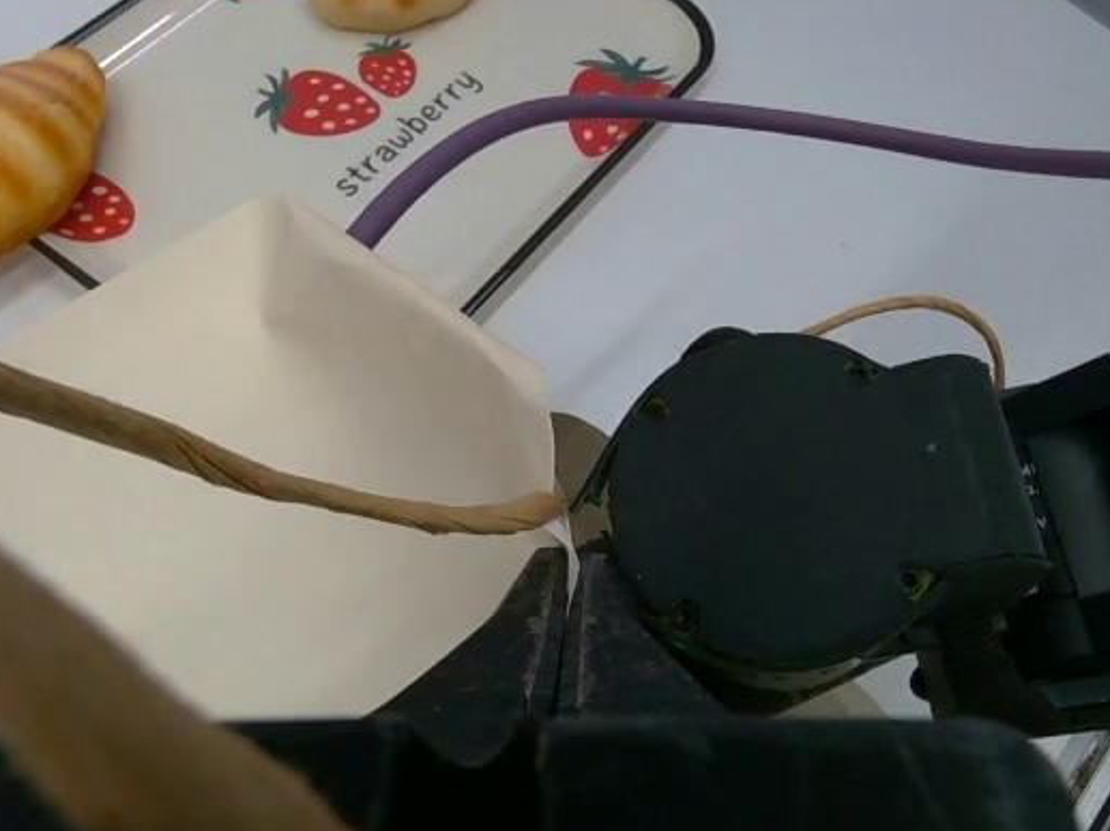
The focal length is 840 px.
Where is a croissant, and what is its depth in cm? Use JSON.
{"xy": [5, 134], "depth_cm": 35.8}
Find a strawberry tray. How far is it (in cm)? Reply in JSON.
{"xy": [243, 101], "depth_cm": 44.5}
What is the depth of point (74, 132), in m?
0.385
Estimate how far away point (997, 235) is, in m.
0.483
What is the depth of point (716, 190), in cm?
46.6
